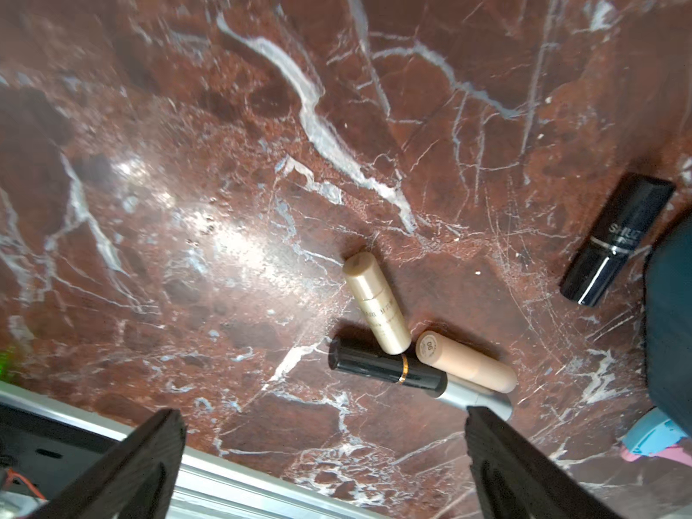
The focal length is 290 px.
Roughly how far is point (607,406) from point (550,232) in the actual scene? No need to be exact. 23 cm
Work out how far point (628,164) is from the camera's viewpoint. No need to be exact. 18 cm
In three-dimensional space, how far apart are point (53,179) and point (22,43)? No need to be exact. 5 cm
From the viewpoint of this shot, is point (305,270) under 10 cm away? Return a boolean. false
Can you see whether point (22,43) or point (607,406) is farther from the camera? point (607,406)
